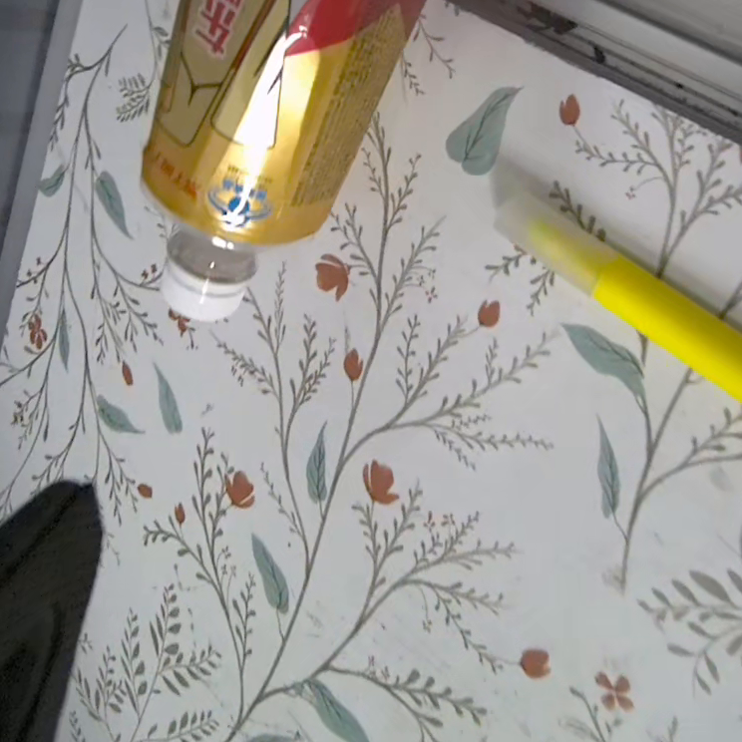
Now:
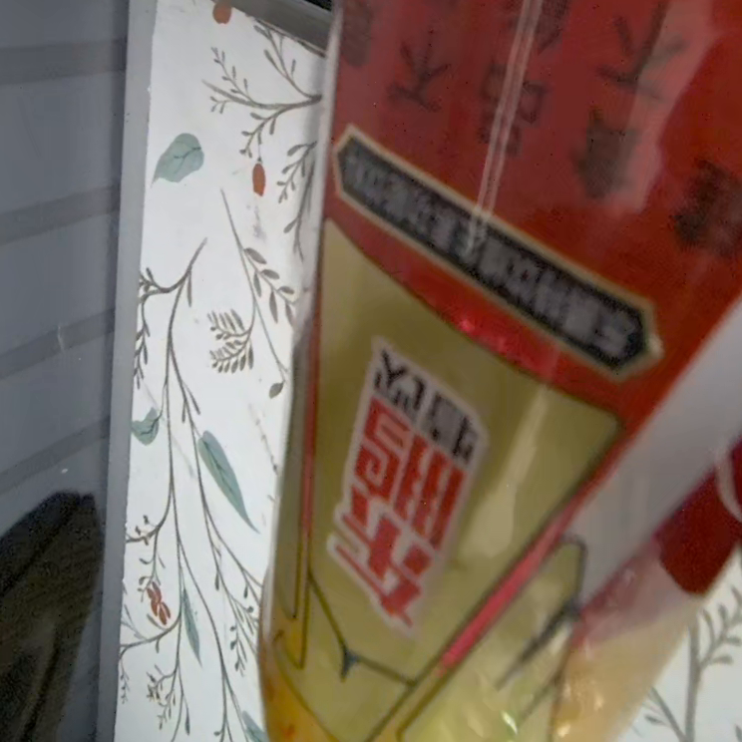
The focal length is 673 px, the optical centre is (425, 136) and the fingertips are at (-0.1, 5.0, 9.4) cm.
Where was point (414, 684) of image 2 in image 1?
[221, 85]
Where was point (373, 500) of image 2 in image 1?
out of view
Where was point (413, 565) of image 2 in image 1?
[227, 20]
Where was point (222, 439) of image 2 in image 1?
[116, 174]
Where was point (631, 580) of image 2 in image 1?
[310, 18]
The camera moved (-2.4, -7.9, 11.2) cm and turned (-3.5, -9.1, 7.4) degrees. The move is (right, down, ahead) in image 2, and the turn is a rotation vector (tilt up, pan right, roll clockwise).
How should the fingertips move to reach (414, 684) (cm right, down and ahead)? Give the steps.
Match in image 1: (221, 85)
Lens distortion: small
Corrected for the turn = (221, 85) rotated by (3.5, 9.1, -7.4) degrees = (325, 65)
Parallax in y = 65 - 684 = -619 px
Pixels from centre = 65 - 136 = -71 px
Depth = (focal length * move down - pixels from centre * move ahead) / parallax = (673 * (-7.9) - (-71) * 11.2) / (-619) = (-5316.7 - (-795.2)) / (-619) = -4521.5 / (-619) = 7.3 cm
Right of the camera: about -0.1 cm
Down from the camera: about 5.6 cm
Offset = (right, down, depth) - fingertips = (-0.1, 5.6, 7.3) - (-0.1, 5.0, 9.4) = (0.0, 0.6, -2.1) cm
Between the fingers? yes
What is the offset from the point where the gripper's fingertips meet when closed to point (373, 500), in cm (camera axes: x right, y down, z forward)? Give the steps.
Match in image 1: out of view, so can't triangulate
Depth: about 7.8 cm
Right of the camera: about -0.6 cm
Down from the camera: about 4.0 cm
Offset = (right, down, depth) - fingertips = (-0.6, 4.0, 7.8) - (-0.1, 5.0, 9.4) = (-0.5, -1.0, -1.6) cm
Between the fingers? maybe
